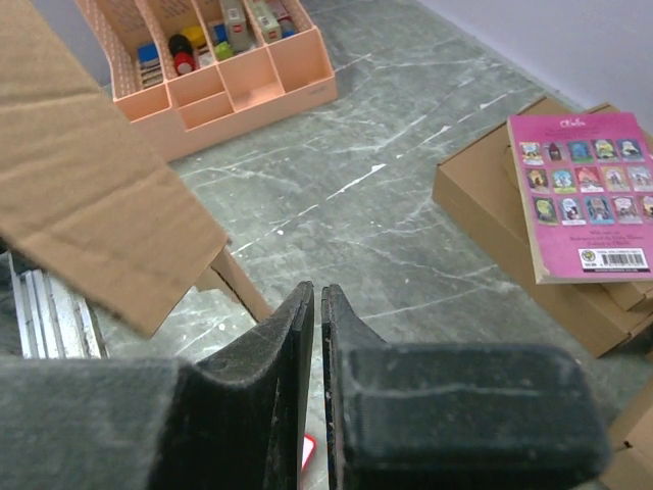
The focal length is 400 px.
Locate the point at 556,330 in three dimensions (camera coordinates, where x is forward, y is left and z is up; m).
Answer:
(0.420, -0.235, -0.093)

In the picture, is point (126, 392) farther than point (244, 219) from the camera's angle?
No

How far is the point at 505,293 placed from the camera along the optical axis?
1.473ft

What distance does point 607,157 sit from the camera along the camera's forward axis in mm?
401

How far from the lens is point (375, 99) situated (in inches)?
25.17

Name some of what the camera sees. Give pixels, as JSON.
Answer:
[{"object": "sheet", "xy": [91, 194]}]

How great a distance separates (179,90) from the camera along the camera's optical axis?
0.603 m

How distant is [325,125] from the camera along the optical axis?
625mm

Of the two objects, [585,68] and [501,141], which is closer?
[501,141]

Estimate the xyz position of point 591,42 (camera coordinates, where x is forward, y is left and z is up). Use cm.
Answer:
(52.1, -33.8, 26.2)

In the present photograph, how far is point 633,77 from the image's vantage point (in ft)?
1.633

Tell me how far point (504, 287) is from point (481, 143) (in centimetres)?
17.5

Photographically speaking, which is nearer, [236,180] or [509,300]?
[509,300]

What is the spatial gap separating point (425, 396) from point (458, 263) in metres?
0.465

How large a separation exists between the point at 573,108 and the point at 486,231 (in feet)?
0.913

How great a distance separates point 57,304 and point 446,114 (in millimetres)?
606

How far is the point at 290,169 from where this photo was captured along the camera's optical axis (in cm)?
58.8

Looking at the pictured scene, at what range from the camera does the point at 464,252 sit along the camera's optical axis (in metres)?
0.482
